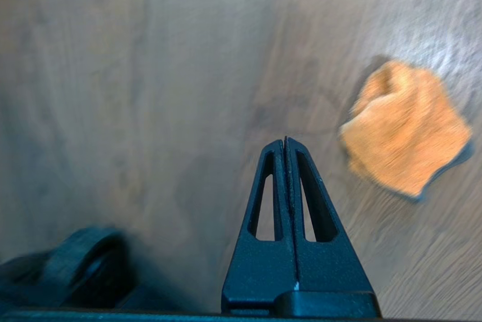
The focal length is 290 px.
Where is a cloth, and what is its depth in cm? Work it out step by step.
Position in the image: (403, 128)
Opposite edges: (351, 171), (447, 93)
Apparent size = √((447 - 351)² + (171 - 93)²) = 124 px
Physical size ≈ 13.1 cm
Depth = focal length × physical size / apparent size = 290 × 13.1 / 124 = 30.6 cm
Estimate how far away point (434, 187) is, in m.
0.349
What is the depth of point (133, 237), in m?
0.519
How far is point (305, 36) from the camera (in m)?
0.326
